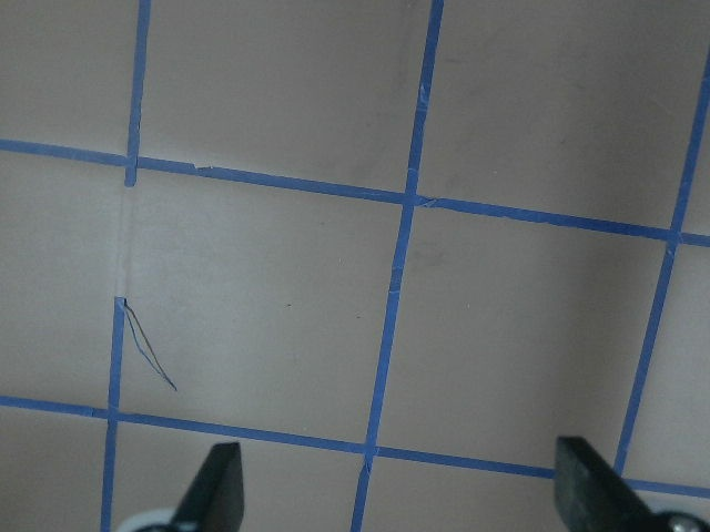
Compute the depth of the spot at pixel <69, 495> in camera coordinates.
approx. 50.3 cm
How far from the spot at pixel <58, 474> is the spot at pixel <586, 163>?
approx. 57.3 cm
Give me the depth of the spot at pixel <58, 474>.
approx. 50.0 cm
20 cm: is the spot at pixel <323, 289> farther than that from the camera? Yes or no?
yes
